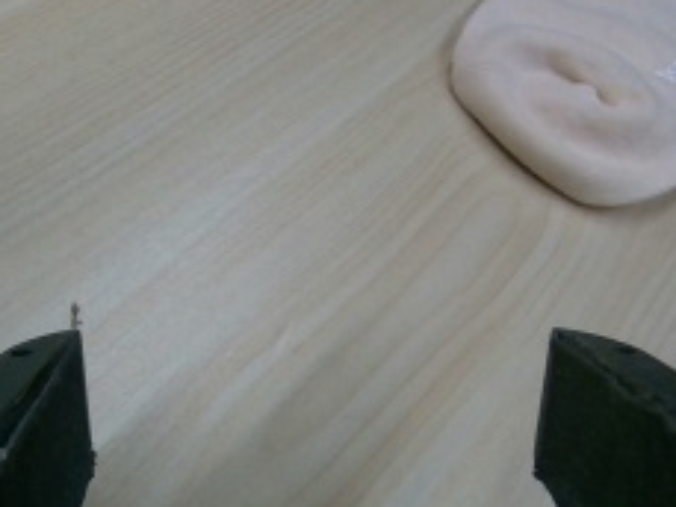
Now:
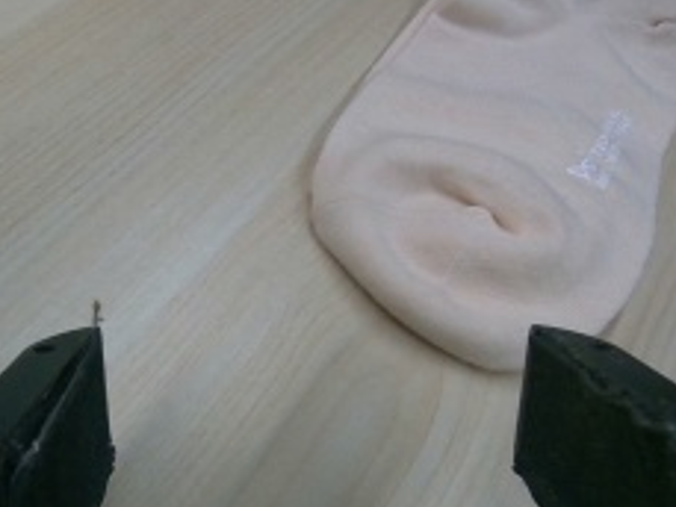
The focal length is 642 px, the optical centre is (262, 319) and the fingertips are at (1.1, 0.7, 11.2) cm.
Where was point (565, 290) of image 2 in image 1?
[652, 153]
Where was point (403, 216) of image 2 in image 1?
[526, 83]
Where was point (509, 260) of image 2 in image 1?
[610, 122]
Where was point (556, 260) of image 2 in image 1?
[647, 126]
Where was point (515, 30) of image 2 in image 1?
out of view
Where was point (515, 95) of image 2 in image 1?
[615, 15]
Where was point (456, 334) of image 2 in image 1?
[564, 169]
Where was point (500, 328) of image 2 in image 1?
[601, 169]
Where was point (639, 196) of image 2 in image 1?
out of view
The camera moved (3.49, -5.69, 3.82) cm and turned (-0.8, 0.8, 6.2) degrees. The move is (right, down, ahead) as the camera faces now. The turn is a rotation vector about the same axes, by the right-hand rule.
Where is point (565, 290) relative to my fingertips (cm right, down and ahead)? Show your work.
Match in image 1: (652, 153)
Lens distortion: small
With the camera's turn undone = (652, 153) rotated by (0.8, -0.8, -6.2) degrees = (621, 104)
Disparity in y = 104 - 290 = -186 px
Pixels from centre = 104 - 319 = -215 px
Depth = (focal length * move down - pixels from centre * move ahead) / disparity = (642 * (-5.69) - (-215) * 3.82) / (-186) = (-3652.98 - (-821.3)) / (-186) = -2831.68 / (-186) = 15.2 cm
Right of the camera = (x - centre x) * depth / focal length = (565 - 262) * 15.2 / 642 = 7.2 cm
Down from the camera = (y - centre y) * depth / focal length = (290 - 319) * 15.2 / 642 = -0.7 cm
From the fingertips = (right, down, depth) - fingertips = (7.2, -0.7, 15.2) - (1.1, 0.7, 11.2) = (6.1, -1.4, 4.0) cm
Between the fingers? no
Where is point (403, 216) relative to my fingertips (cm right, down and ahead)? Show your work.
Match in image 1: (526, 83)
Lens distortion: small
With the camera's turn undone = (526, 83) rotated by (0.8, -0.8, -6.2) degrees = (490, 47)
Disparity in y = 47 - 216 = -169 px
Pixels from centre = 47 - 319 = -272 px
Depth = (focal length * move down - pixels from centre * move ahead) / disparity = (642 * (-5.69) - (-272) * 3.82) / (-169) = (-3652.98 - (-1039.04)) / (-169) = -2613.94 / (-169) = 15.5 cm
Right of the camera = (x - centre x) * depth / focal length = (403 - 262) * 15.5 / 642 = 3.4 cm
Down from the camera = (y - centre y) * depth / focal length = (216 - 319) * 15.5 / 642 = -2.5 cm
From the fingertips = (right, down, depth) - fingertips = (3.4, -2.5, 15.5) - (1.1, 0.7, 11.2) = (2.3, -3.2, 4.3) cm
Between the fingers? no
